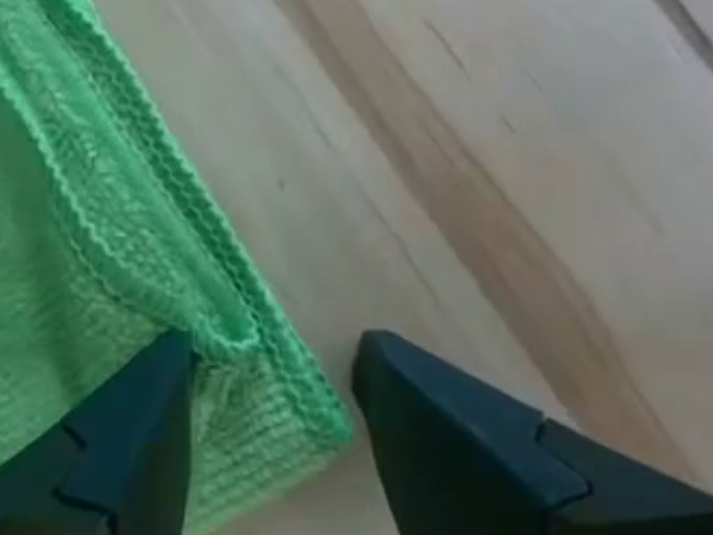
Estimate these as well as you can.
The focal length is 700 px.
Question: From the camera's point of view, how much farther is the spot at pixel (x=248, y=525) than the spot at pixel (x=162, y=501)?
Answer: 38 millimetres.

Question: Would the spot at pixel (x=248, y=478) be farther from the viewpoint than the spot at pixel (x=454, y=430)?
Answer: Yes.

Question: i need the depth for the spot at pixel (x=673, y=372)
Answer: 109 millimetres.

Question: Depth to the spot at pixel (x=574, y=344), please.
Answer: 109 millimetres.

